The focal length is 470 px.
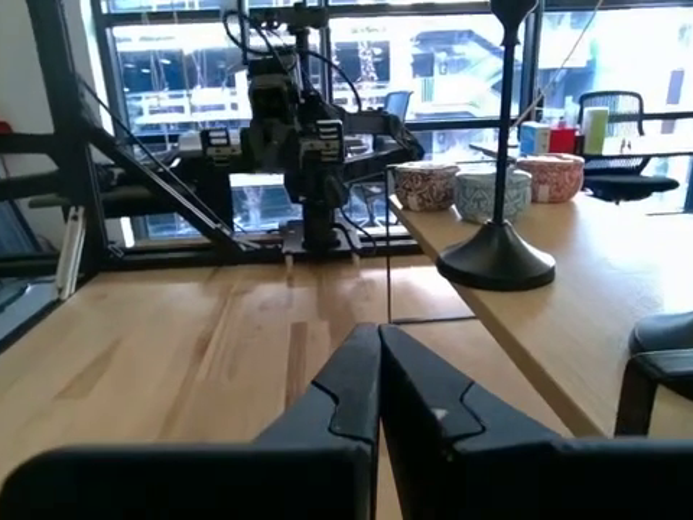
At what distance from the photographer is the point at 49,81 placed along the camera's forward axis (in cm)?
64.9

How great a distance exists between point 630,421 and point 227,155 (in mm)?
552

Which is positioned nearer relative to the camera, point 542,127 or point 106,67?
point 542,127

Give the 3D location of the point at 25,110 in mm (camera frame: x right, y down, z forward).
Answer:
(-2283, -1062, 3244)

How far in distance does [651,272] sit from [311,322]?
14.38 inches

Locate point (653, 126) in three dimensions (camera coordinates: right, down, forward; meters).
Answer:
(2.545, -1.109, 3.871)

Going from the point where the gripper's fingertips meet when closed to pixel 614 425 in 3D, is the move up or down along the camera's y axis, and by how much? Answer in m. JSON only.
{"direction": "down", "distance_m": 0.035}

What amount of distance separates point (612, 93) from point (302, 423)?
12.627ft

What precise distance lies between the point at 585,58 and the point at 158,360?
163.08 inches

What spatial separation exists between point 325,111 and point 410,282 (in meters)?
0.268

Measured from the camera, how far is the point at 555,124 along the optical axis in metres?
2.297

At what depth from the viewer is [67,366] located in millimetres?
477

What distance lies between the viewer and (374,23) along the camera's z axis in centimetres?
343.2

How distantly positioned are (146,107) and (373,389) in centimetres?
397.5

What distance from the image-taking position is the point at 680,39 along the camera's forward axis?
3664 millimetres

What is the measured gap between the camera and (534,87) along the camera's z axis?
365.2 cm

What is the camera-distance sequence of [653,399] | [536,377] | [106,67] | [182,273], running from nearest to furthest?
1. [653,399]
2. [536,377]
3. [182,273]
4. [106,67]

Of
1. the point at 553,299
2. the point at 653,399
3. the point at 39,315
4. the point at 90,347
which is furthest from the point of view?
the point at 39,315

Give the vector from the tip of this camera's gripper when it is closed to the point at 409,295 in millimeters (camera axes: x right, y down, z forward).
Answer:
(74, 28, 511)

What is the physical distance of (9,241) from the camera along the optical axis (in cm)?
297.6

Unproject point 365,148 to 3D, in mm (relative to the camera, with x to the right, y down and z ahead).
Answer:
(36, -208, 868)

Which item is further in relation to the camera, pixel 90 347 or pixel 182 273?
pixel 182 273

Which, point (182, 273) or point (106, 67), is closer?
point (182, 273)

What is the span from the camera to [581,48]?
362.6 centimetres

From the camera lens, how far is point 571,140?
2260 mm

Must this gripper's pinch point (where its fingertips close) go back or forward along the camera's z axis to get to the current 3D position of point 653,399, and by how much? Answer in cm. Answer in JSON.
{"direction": "forward", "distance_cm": 4.0}

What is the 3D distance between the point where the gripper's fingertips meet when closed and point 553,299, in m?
0.166
